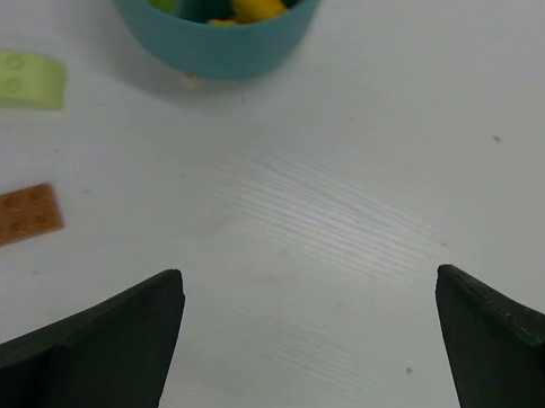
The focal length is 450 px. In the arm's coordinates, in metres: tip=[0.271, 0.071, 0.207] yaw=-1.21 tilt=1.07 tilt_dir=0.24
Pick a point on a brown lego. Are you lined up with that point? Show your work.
Brown lego: pixel (12, 216)
Going straight down, the gripper lands at: (267, 291)
Error right in the image ≈ -0.168 m
Error up in the image ≈ 0.050 m
Image right, in the arm's axes = (cos(yaw), sin(yaw)) = (cos(-1.21), sin(-1.21)) = (0.353, -0.936)
Image up, in the arm's axes = (-sin(yaw), cos(yaw)) = (0.936, 0.353)
Move = error right × image right + error up × image up = -0.168 × (0.353, -0.936) + 0.050 × (0.936, 0.353) = (-0.013, 0.175) m
New position = tip + move = (0.271, 0.071) + (-0.013, 0.175) = (0.258, 0.246) m
Length of the move = √((-0.013)² + 0.175²) = 0.175 m
Lined up (within 0.02 m)? 0.175 ≥ 0.02, so no
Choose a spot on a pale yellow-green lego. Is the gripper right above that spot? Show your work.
Pale yellow-green lego: pixel (10, 78)
Going straight down, the gripper lands at: (267, 291)
Error right in the image ≈ -0.172 m
Error up in the image ≈ 0.139 m
Image right, in the arm's axes = (cos(yaw), sin(yaw)) = (cos(-1.21), sin(-1.21)) = (0.353, -0.936)
Image up, in the arm's axes = (-sin(yaw), cos(yaw)) = (0.936, 0.353)
Move = error right × image right + error up × image up = -0.172 × (0.353, -0.936) + 0.139 × (0.936, 0.353) = (0.069, 0.210) m
New position = tip + move = (0.271, 0.071) + (0.069, 0.210) = (0.340, 0.281) m
Length of the move = √(0.069² + 0.210²) = 0.221 m
Lined up (within 0.02 m)? 0.221 ≥ 0.02, so no
